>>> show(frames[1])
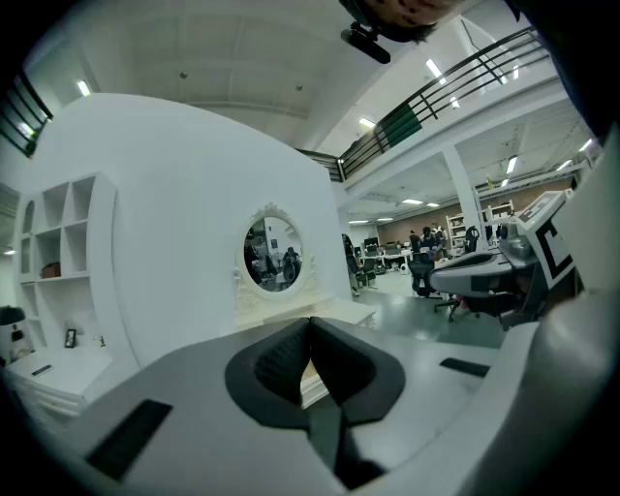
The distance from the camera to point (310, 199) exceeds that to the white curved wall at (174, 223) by 1.6 feet.
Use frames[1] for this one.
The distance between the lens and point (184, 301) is 2.6 feet.
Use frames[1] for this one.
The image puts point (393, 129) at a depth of 8.2 feet.
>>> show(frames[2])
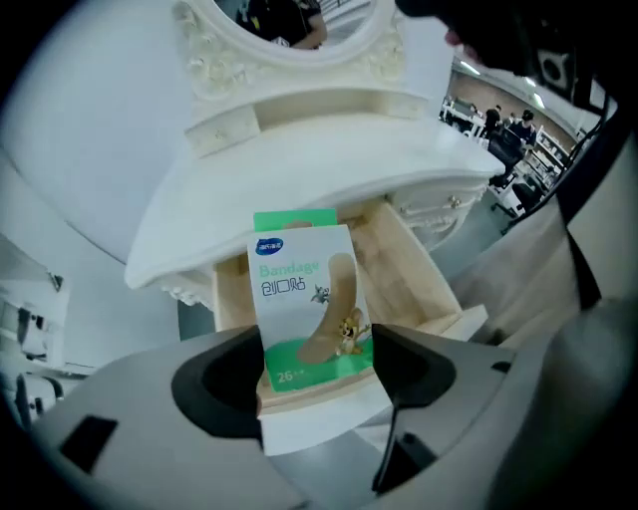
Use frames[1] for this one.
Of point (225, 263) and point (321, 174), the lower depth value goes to point (225, 263).
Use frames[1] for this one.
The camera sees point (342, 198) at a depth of 12.6 feet.
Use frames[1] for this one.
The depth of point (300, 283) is 3.7 feet.
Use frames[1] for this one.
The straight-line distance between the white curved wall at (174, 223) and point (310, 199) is 3.7 feet.
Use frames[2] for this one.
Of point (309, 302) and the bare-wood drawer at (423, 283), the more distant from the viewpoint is the bare-wood drawer at (423, 283).
